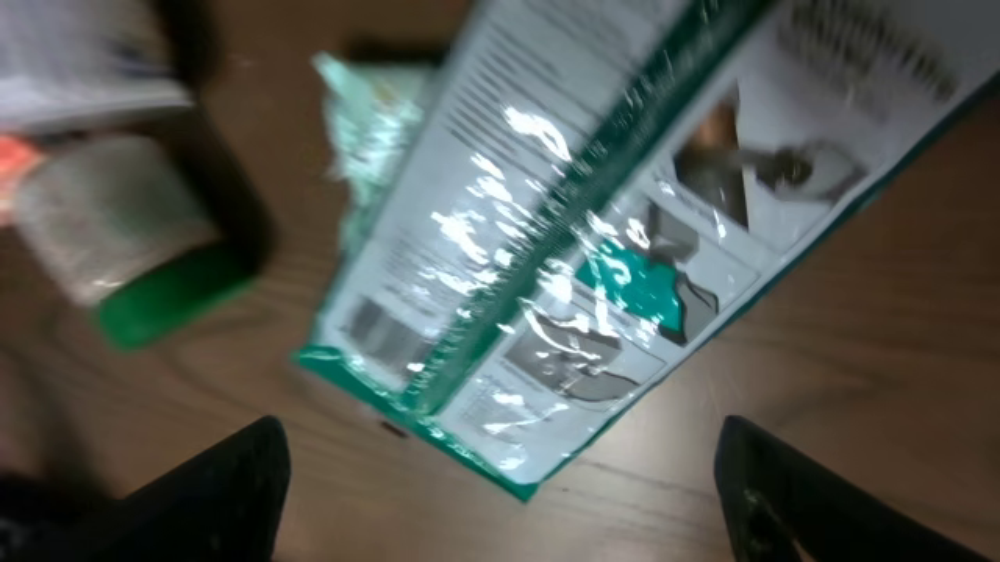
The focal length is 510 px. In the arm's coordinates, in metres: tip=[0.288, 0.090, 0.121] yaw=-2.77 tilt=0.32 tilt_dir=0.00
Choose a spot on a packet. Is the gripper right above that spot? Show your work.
Packet: at (658, 139)
Spot straight below the gripper: (577, 294)
Gap right in the picture ≈ 0.024 m
Gap up in the picture ≈ 0.055 m
Picture right, in the arm's axes = (cos(yaw), sin(yaw)) = (cos(-2.77), sin(-2.77)) = (-0.932, -0.363)
Picture up, in the arm's axes = (-sin(yaw), cos(yaw)) = (0.363, -0.932)
Move = gap right × picture right + gap up × picture up = 0.024 × (-0.932, -0.363) + 0.055 × (0.363, -0.932) = (-0.002, -0.060) m
New position = tip + move = (0.288, 0.090) + (-0.002, -0.060) = (0.286, 0.030) m
Length of the move = √((-0.002)² + (-0.060)²) = 0.060 m
Lined up (within 0.02 m)? 0.060 ≥ 0.02, so no
